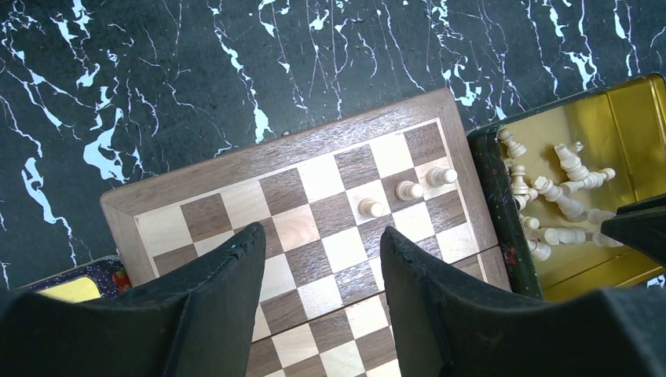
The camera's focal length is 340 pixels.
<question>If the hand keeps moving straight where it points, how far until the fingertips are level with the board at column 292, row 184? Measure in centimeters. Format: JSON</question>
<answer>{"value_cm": 9.2}</answer>
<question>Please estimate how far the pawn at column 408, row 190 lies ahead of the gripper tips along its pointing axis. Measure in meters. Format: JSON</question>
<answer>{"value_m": 0.085}</answer>
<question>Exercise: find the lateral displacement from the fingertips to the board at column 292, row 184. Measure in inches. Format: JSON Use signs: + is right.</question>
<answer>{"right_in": -1.0}</answer>
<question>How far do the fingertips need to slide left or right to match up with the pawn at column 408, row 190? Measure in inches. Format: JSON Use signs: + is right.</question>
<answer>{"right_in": 2.5}</answer>
